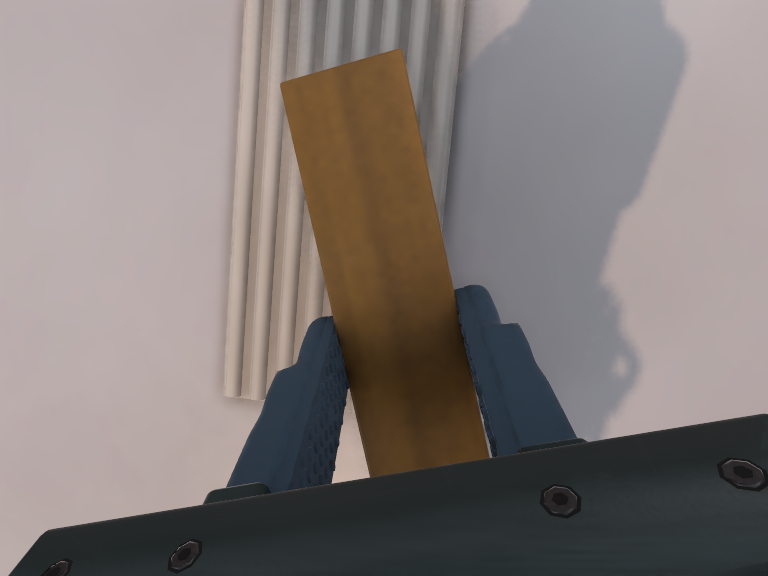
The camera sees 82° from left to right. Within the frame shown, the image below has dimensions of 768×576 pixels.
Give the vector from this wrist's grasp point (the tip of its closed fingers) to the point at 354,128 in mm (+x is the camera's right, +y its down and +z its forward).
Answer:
(-15, -63, -16)

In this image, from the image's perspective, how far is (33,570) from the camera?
65 mm

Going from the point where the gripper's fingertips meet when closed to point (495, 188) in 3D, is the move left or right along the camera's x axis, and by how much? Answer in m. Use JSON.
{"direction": "right", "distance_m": 0.045}

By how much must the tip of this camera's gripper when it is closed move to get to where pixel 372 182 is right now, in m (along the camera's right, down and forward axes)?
(-0.010, -0.046, -0.015)

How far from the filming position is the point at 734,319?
0.192 meters

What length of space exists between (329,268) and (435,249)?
0.112ft

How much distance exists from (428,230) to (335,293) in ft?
0.117

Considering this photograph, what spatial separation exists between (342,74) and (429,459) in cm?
12.5

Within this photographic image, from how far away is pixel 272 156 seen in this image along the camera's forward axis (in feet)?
0.658

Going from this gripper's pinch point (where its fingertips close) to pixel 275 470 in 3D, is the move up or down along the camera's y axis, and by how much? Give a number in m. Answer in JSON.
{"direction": "down", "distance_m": 0.024}

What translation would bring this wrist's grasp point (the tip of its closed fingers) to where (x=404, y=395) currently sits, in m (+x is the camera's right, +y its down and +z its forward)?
(0.001, 0.021, -0.011)

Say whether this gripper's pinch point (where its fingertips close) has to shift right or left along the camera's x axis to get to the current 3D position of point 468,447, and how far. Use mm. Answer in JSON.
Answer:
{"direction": "right", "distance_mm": 21}

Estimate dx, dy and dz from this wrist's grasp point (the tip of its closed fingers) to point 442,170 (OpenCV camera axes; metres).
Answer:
(0.020, -0.065, 0.042)

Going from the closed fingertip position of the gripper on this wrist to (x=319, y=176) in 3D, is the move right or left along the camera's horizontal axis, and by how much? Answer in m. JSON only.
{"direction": "left", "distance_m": 0.026}

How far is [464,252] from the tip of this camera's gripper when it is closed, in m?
0.067

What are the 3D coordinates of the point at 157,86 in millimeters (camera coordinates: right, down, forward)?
(-110, -98, 213)

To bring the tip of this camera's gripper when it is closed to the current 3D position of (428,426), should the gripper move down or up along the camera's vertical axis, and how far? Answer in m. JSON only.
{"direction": "down", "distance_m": 0.031}

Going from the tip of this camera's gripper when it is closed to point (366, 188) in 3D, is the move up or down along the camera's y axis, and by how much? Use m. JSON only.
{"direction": "up", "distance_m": 0.044}

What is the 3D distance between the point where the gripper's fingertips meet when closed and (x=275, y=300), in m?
0.082

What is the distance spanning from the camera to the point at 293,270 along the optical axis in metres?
0.205
